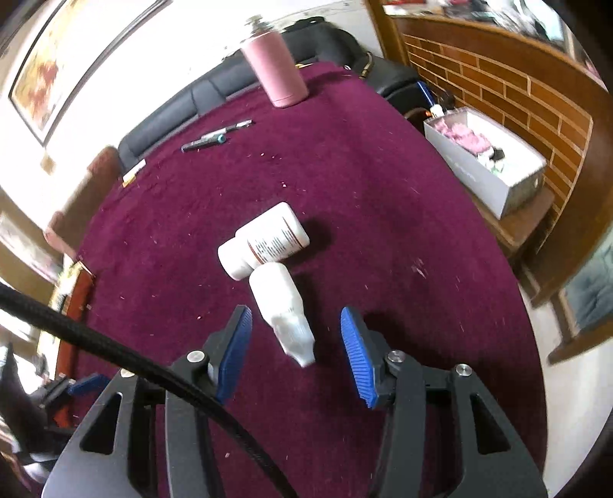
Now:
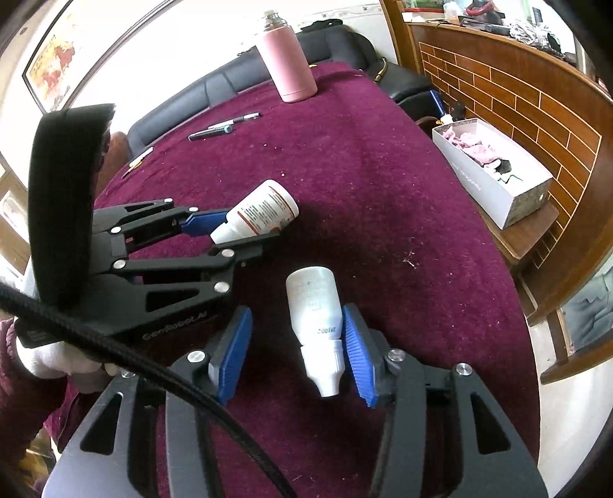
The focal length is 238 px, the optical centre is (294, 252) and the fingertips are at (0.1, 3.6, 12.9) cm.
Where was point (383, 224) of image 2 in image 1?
[387, 229]
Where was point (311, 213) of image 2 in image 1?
[316, 223]
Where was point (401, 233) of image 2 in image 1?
[405, 237]
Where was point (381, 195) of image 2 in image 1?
[383, 200]
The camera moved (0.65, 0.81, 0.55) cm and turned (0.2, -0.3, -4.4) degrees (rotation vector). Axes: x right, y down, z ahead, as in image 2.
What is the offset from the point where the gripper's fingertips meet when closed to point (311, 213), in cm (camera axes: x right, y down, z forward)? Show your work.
Match in image 1: (316, 223)
Lens distortion: too large to triangulate
Depth by eye ≈ 17.4 cm
Right of the camera = (x − centre x) × depth ÷ focal length = (311 − 294) × 17.4 ÷ 238 = 1.2 cm
Down from the camera = (y − centre y) × depth ÷ focal length = (213 − 252) × 17.4 ÷ 238 = -2.9 cm
Offset = (right, down, depth) − fingertips = (1.2, -2.9, 17.4) − (0.1, 3.6, 12.9) = (1.1, -6.5, 4.5) cm
Between the fingers? no
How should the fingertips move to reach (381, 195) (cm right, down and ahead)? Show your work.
Match in image 1: (383, 200)
Lens distortion: small
Without the rotation = (383, 200) rotated by (-0.2, 0.3, 4.4) degrees = (388, 208)
Disparity in y = 208 − 195 = 13 px
Pixels from centre = 208 − 252 = -44 px
Depth = (focal length × move down − pixels from centre × move ahead) ÷ disparity = (238 × 0.81 − (-44) × 0.55) ÷ 13 = (192.78 − (-24.2)) ÷ 13 = 216.98 ÷ 13 = 16.7 cm
Right of the camera ≈ 6.6 cm
Down from the camera ≈ -4.3 cm
Offset = (right, down, depth) − fingertips = (6.6, -4.3, 16.7) − (0.1, 3.6, 12.9) = (6.5, -7.9, 3.8) cm
Between the fingers? no
